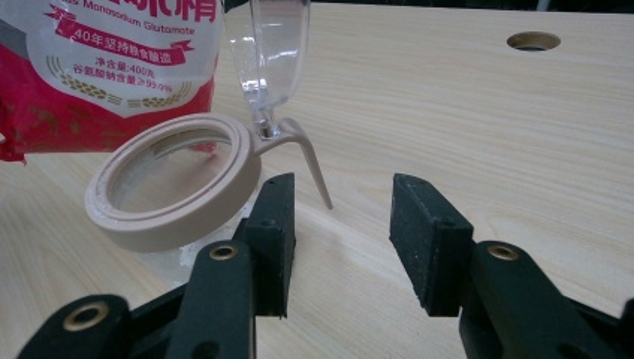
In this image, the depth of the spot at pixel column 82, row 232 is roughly 26.4 centimetres.
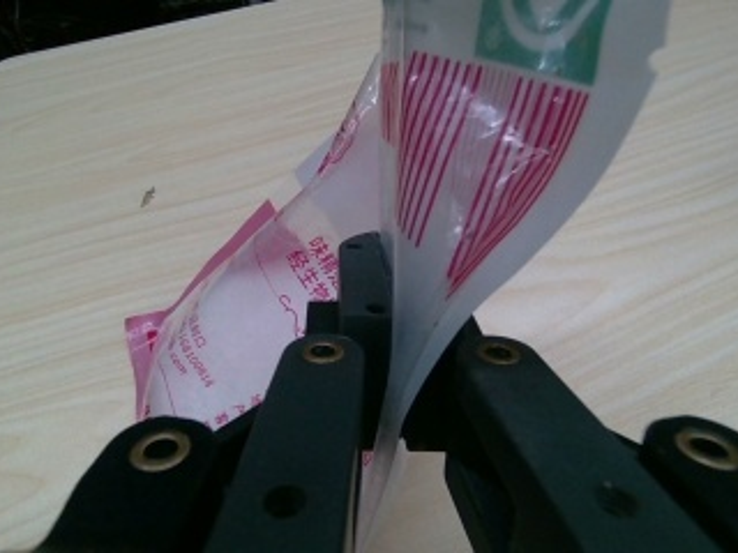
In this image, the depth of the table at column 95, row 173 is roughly 28.9 centimetres.
